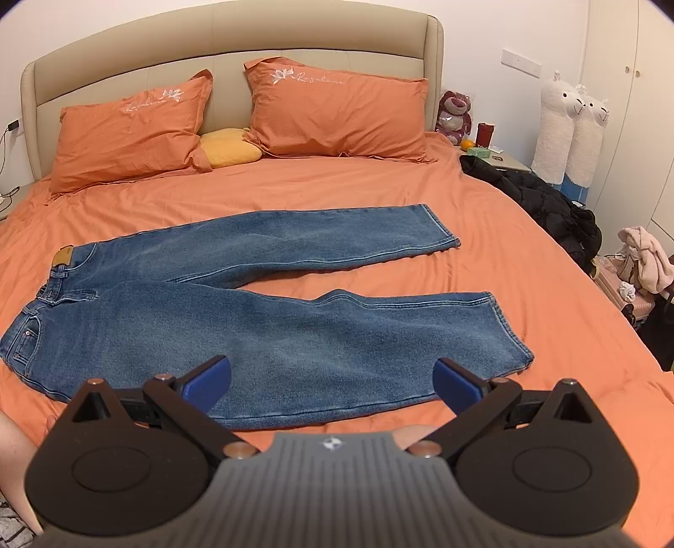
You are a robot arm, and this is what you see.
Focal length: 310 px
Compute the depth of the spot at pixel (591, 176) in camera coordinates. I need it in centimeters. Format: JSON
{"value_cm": 133.5}
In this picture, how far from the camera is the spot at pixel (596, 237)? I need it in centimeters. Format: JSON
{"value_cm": 103.3}
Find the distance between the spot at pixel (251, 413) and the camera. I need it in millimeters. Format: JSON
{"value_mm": 367}
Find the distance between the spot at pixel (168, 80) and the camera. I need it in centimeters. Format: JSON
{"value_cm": 92.0}
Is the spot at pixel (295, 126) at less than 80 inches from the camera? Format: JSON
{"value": true}
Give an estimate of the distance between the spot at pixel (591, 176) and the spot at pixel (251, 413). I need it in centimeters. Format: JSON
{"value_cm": 205.7}
